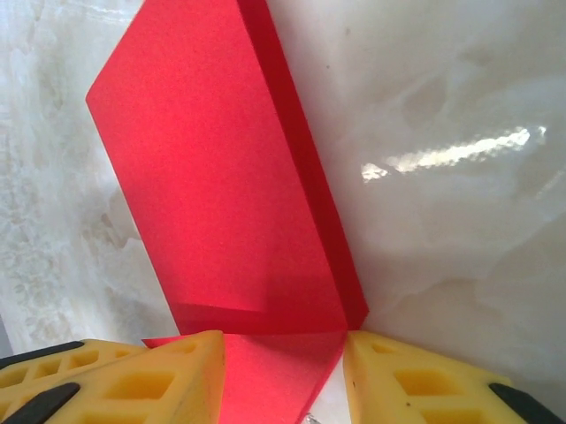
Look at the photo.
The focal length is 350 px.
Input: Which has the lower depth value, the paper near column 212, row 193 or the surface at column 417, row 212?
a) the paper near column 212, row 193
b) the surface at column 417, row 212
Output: b) the surface at column 417, row 212
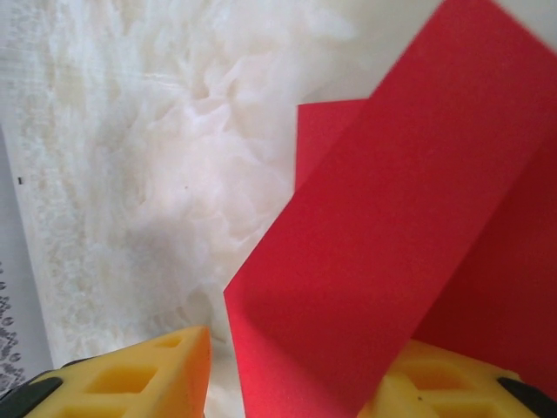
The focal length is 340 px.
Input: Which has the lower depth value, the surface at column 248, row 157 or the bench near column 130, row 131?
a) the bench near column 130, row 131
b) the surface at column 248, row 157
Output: b) the surface at column 248, row 157
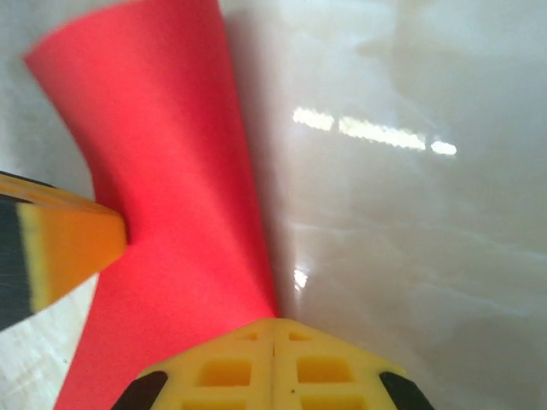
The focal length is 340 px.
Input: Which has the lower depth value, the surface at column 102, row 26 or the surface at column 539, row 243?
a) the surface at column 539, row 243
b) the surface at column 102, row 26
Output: a) the surface at column 539, row 243
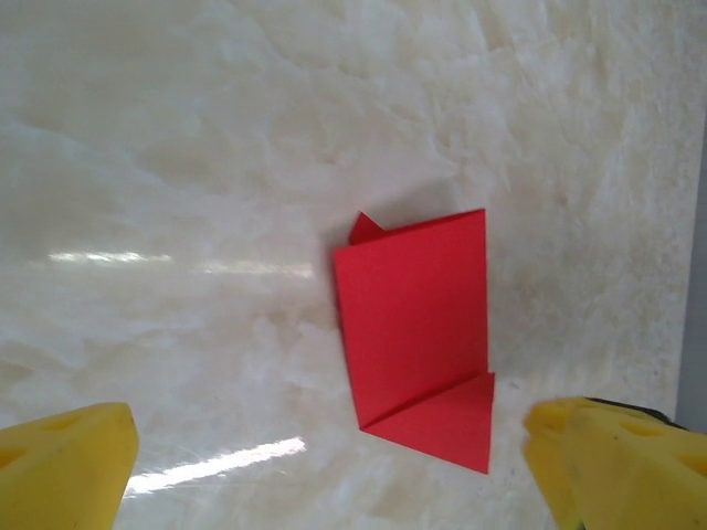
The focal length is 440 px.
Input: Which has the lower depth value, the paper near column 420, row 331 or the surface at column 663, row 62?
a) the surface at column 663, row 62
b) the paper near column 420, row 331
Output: b) the paper near column 420, row 331
